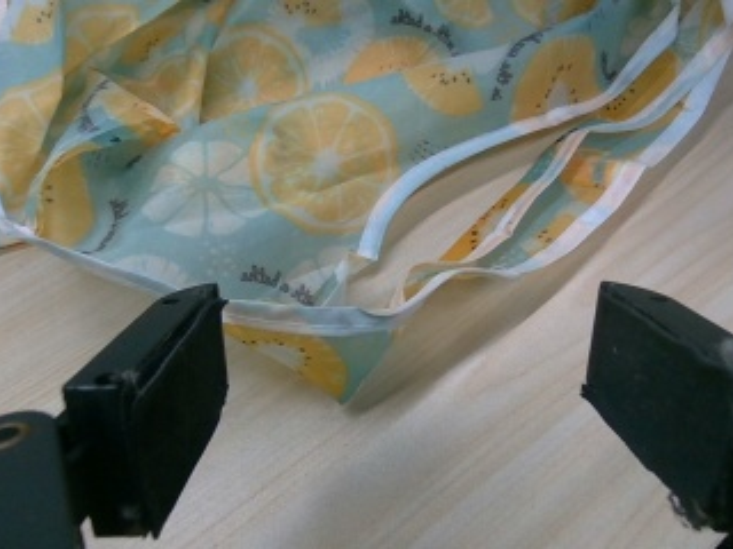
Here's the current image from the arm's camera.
The estimated depth of the spot at pixel (188, 442) from the camera is 8.0 cm.
Given the spot at pixel (310, 499) and the spot at pixel (193, 364), the farther one from the lens is the spot at pixel (310, 499).
The distance between the lens and the spot at pixel (255, 56) is 22.3 cm.
In camera coordinates, the spot at pixel (12, 440) has a depth of 6.0 cm.
Of the spot at pixel (289, 60) and the spot at pixel (511, 108), nearest the camera position is the spot at pixel (511, 108).
